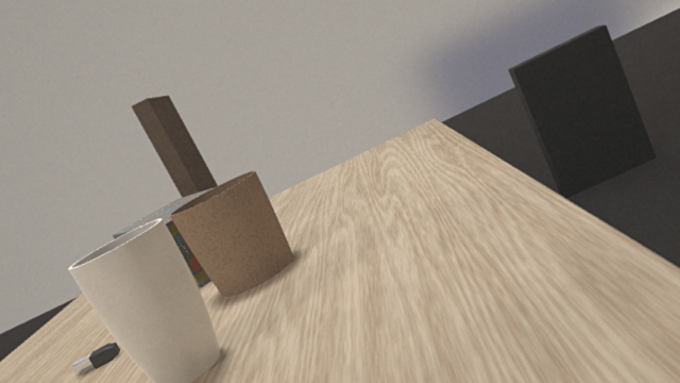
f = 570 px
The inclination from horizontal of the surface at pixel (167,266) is 89°.
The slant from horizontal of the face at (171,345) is 82°.
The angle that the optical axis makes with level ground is 11°.
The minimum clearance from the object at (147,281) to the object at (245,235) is 0.074 m.
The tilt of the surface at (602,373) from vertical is 90°.
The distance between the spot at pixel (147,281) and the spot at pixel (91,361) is 0.178 m.
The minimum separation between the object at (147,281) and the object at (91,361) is 0.107 m.
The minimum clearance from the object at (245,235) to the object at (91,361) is 0.089 m.
